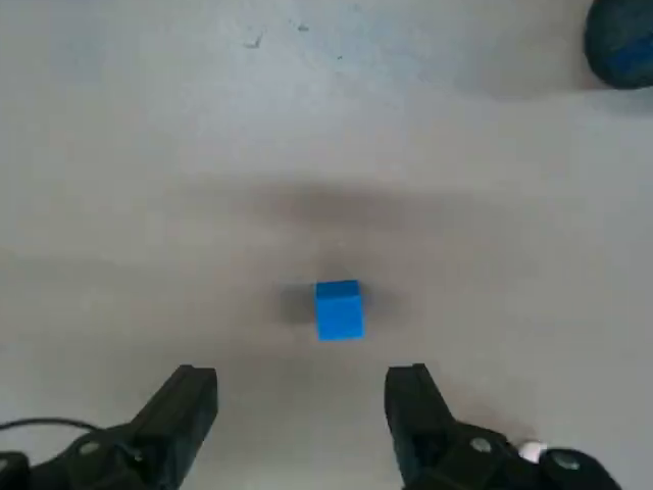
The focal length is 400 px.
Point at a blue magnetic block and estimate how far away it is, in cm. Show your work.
Position in the image: (339, 301)
Endpoints: (337, 282), (341, 339)
Apparent size = √((341 − 337)² + (339 − 282)²) = 57 px
True size ≈ 4.5 cm
Depth = focal length × true size / apparent size = 400 × 4.5 / 57 = 31.6 cm
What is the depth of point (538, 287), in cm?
33.2
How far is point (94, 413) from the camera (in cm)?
36.5
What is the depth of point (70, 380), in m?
0.35
